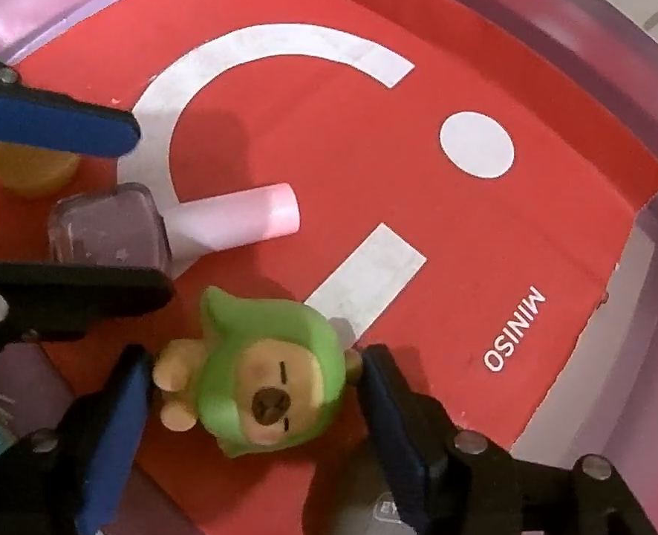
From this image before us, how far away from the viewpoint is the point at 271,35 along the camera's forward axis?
18.1 cm

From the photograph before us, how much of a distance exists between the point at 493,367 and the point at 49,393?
137 millimetres

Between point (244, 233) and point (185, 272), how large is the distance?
0.079 ft

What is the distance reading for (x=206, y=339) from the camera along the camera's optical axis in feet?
0.35

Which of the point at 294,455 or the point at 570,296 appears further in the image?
the point at 570,296

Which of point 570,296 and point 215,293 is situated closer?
point 215,293

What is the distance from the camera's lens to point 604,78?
151mm

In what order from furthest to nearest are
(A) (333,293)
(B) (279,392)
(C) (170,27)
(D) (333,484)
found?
(C) (170,27) → (A) (333,293) → (D) (333,484) → (B) (279,392)

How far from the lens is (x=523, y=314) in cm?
14.9

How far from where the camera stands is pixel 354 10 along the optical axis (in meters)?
0.19

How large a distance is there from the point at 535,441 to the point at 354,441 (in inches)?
2.57

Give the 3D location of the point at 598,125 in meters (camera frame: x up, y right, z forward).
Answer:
(0.055, 0.115, 0.159)

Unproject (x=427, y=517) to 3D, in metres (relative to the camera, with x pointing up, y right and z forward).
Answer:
(-0.042, 0.018, 0.068)

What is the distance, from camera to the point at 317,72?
0.580 feet

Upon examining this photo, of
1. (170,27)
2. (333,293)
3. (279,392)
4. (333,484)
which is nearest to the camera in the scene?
(279,392)

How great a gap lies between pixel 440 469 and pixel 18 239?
0.480ft

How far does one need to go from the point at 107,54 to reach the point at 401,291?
0.520ft

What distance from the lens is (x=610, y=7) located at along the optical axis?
12.9 cm

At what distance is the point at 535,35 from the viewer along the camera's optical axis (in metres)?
0.16

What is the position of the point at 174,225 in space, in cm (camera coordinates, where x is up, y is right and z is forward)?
(1.2, -4.5, 12.7)

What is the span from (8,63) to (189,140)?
10.7cm

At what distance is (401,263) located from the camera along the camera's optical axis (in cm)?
15.2

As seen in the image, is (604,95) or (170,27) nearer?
(604,95)
